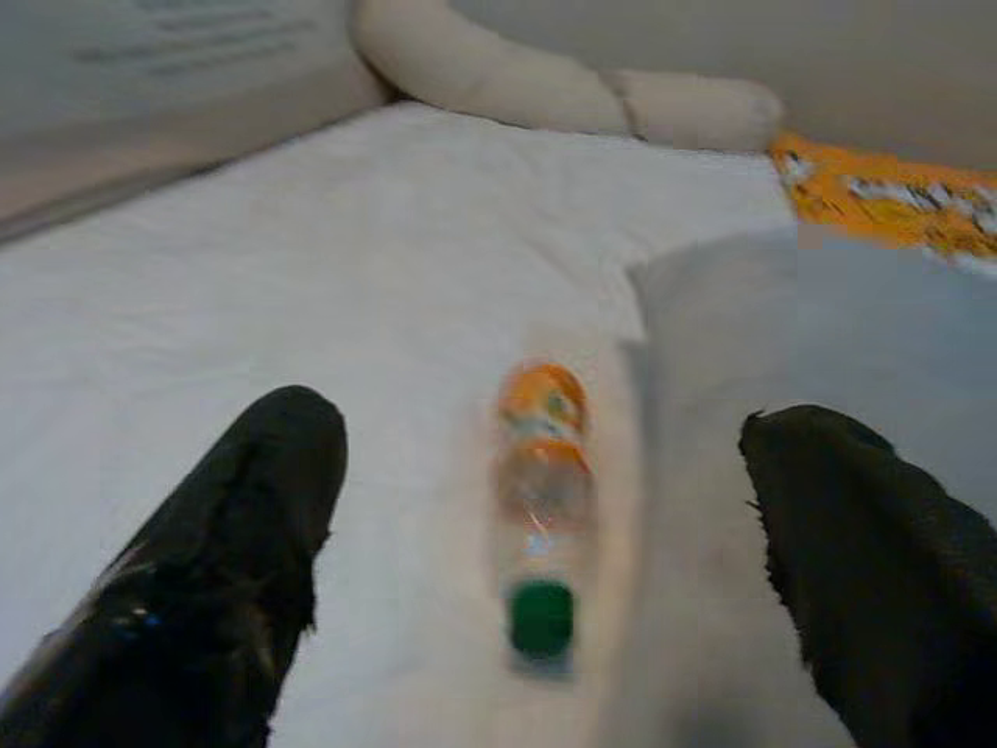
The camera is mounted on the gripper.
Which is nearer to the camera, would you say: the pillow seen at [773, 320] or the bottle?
The pillow, I think.
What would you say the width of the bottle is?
I'd estimate 53 mm.
